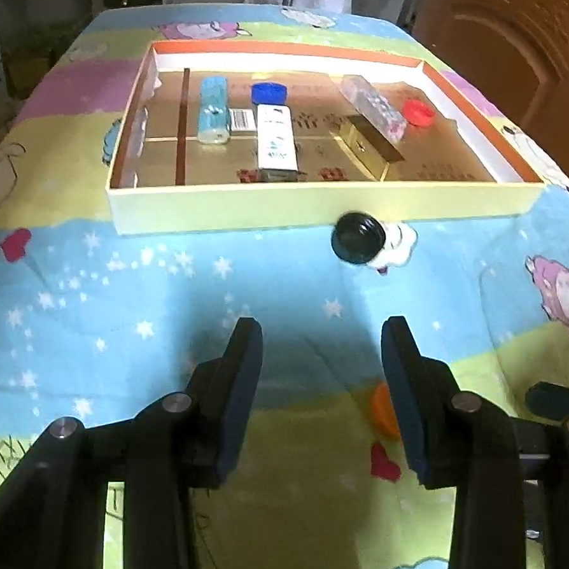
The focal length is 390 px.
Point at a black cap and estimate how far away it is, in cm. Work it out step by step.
Position in the image: (359, 237)
Edges: (334, 226), (381, 250)
Span in pixels = √((381 - 334)² + (250 - 226)²) = 53 px
Actual span ≈ 2.9 cm
Depth = focal length × actual span / span in pixels = 390 × 2.9 / 53 = 21.3 cm
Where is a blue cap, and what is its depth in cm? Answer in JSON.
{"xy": [270, 93], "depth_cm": 30.1}
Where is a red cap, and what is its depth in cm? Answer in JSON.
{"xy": [419, 113], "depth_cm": 34.3}
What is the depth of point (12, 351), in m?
0.13
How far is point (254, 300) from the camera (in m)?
0.19
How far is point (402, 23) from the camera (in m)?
1.21
